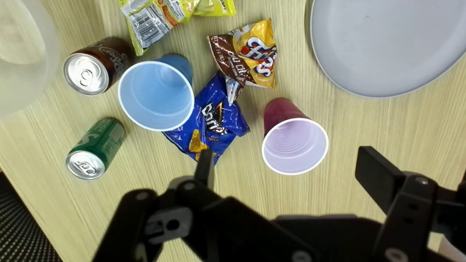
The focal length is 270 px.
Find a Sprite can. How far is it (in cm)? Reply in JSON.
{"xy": [93, 153], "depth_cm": 37.8}
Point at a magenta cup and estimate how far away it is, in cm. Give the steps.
Position in the image: (295, 145)
Endpoints: (293, 174), (297, 108)
Size in the image = √((297 − 293)² + (174 − 108)²) = 66 px
Actual size ≈ 10.2 cm
Depth = focal length × actual size ÷ size in the image = 270 × 10.2 ÷ 66 = 41.7 cm
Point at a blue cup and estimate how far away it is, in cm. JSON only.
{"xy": [156, 94], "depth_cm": 38.7}
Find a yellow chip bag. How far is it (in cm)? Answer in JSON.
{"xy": [154, 15], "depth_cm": 34.7}
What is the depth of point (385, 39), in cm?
41.8
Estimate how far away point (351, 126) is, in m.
0.490
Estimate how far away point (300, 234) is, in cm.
8.7
